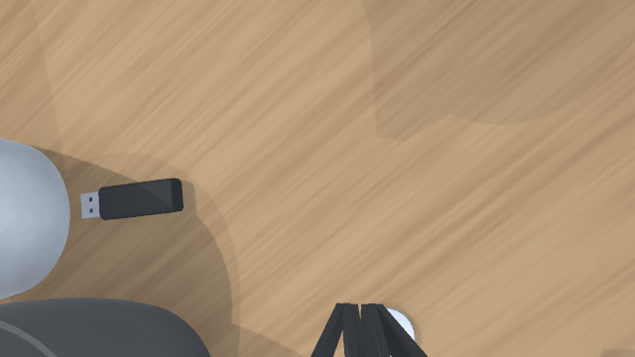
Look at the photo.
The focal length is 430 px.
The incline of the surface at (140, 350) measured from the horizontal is 83°.
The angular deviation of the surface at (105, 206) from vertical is 90°.
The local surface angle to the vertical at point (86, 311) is 7°.
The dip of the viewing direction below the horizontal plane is 76°.
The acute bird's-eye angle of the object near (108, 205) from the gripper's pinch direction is 7°.
